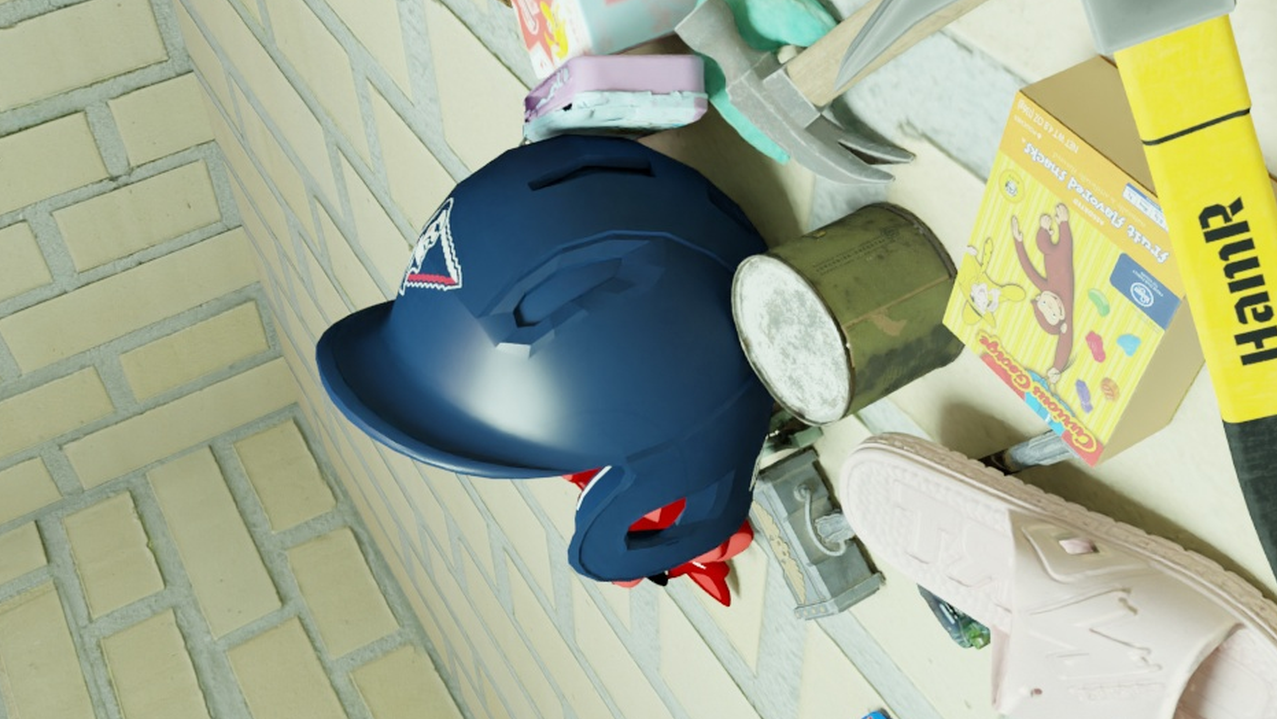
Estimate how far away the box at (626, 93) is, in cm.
72.7
